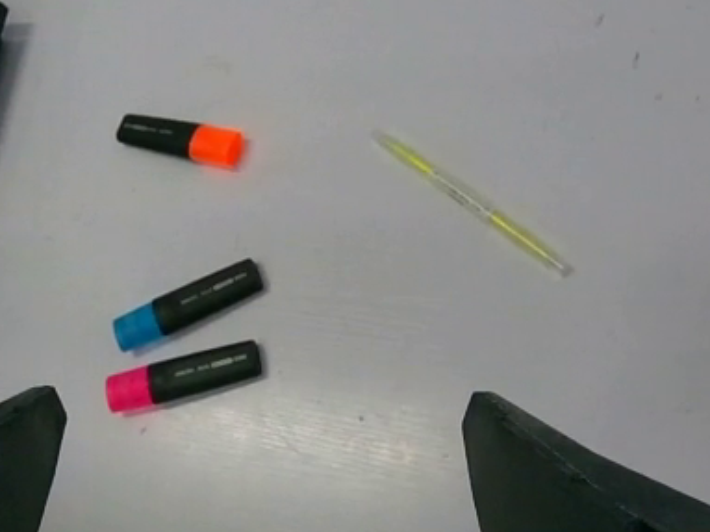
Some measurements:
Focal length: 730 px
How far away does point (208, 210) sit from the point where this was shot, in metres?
0.502 m
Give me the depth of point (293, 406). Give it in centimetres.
43.4 cm
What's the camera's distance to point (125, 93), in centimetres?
56.5 cm
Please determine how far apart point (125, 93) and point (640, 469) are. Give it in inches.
17.5 in
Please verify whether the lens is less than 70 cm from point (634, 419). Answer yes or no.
yes
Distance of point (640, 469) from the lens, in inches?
14.6 in
